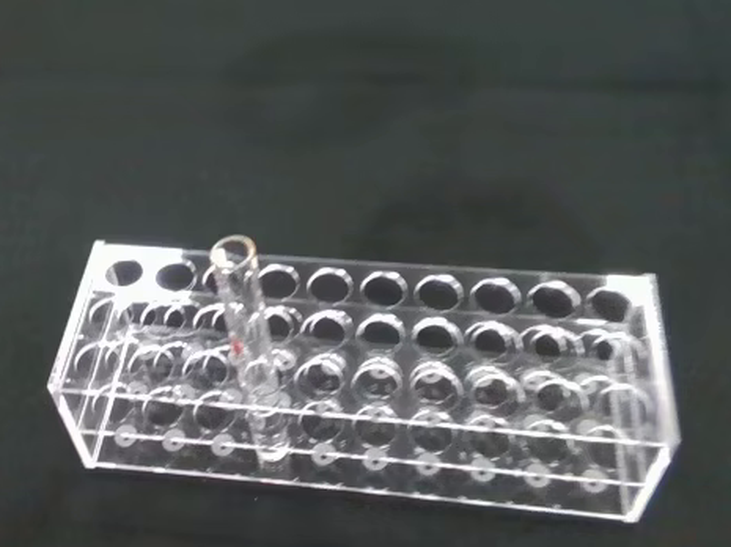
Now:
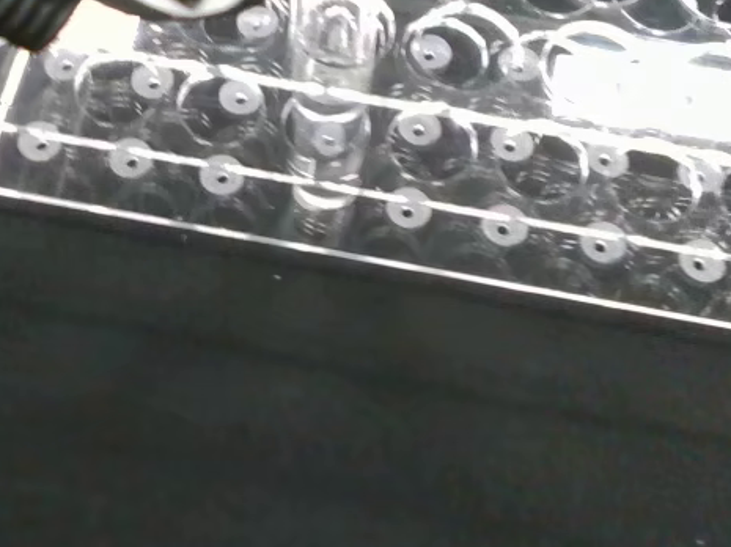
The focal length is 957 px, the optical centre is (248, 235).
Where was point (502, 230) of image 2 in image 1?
[373, 464]
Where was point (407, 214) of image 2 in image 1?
[323, 459]
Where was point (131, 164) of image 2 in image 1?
[174, 444]
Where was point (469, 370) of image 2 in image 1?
[360, 543]
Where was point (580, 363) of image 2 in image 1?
[421, 534]
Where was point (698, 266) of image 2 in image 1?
[480, 474]
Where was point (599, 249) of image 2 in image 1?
[426, 469]
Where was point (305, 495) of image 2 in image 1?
out of view
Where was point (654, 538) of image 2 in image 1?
out of view
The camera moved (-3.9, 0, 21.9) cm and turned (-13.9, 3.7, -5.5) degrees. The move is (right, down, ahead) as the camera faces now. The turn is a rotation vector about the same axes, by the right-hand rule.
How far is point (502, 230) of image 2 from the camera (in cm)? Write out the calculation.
Match in image 1: (373, 464)
Lens distortion: small
Without the rotation = (373, 464) rotated by (13.9, -3.7, 5.5) degrees = (297, 235)
Shift in x = 297 − 502 = -205 px
Pixels from centre = 297 − 248 = 49 px
Depth = (focal length × move right − pixels from centre × move ahead) ÷ shift = (957 × (-3.9) − 49 × 21.9) ÷ (-205) = (-3732.3 − 1073.1) ÷ (-205) = -4805.4 ÷ (-205) = 23.4 cm
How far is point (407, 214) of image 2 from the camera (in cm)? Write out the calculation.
Match in image 1: (323, 459)
Lens distortion: small
Without the rotation = (323, 459) rotated by (13.9, -3.7, 5.5) degrees = (249, 226)
Shift in x = 249 − 407 = -158 px
Pixels from centre = 249 − 248 = 1 px
Depth = (focal length × move right − pixels from centre × move ahead) ÷ shift = (957 × (-3.9) − 1 × 21.9) ÷ (-158) = (-3732.3 − 21.9) ÷ (-158) = -3754.2 ÷ (-158) = 23.8 cm
